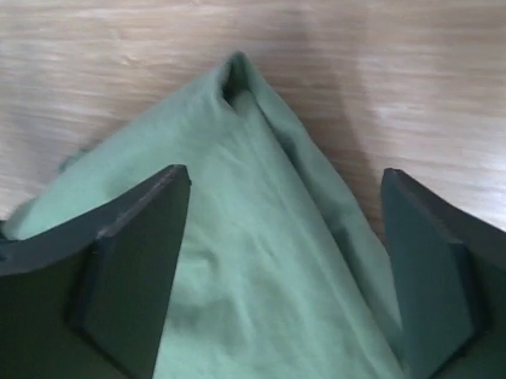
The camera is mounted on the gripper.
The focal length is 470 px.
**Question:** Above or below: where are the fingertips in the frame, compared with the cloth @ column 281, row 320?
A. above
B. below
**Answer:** A

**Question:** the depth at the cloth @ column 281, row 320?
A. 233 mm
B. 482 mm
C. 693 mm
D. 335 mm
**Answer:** A

